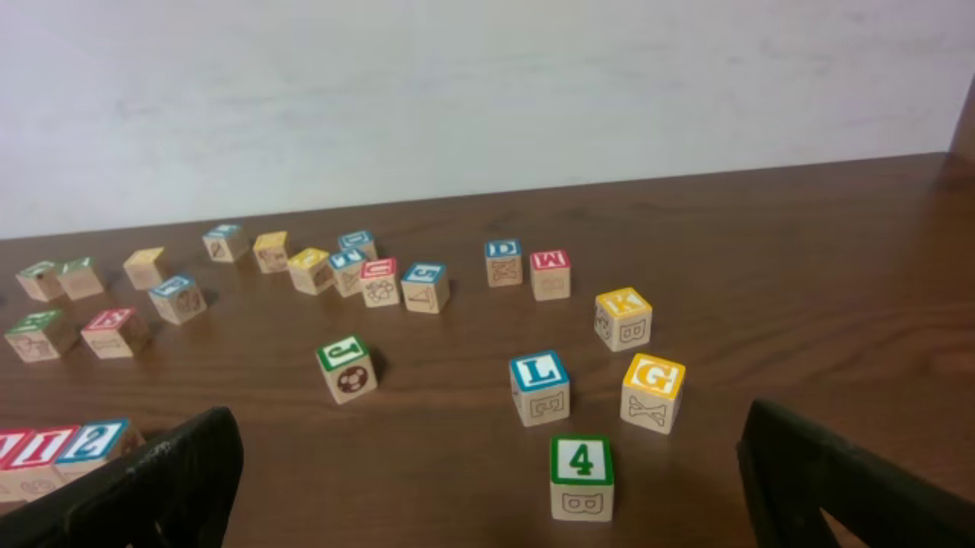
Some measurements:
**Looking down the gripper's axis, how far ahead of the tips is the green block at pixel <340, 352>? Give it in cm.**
21.1

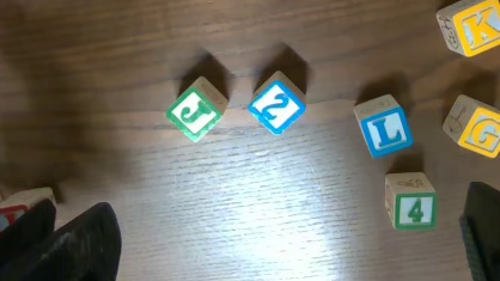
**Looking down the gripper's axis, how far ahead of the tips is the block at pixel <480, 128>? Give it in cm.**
15.7

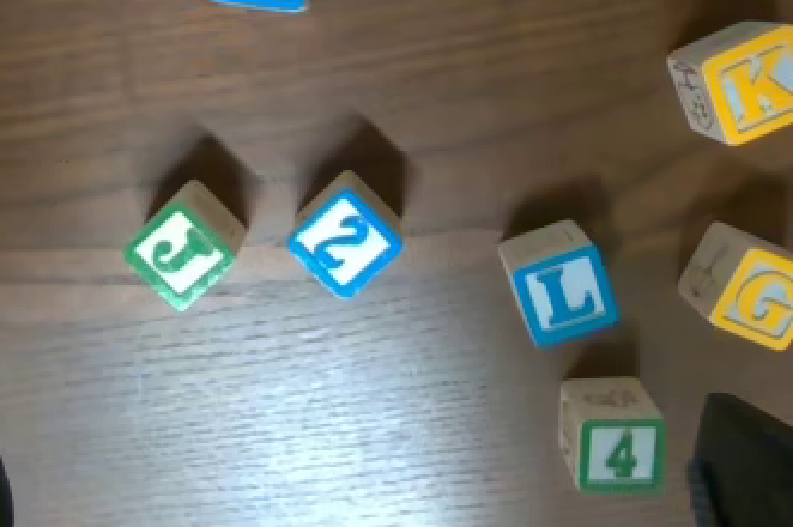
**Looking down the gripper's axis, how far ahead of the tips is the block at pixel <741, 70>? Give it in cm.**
16.7

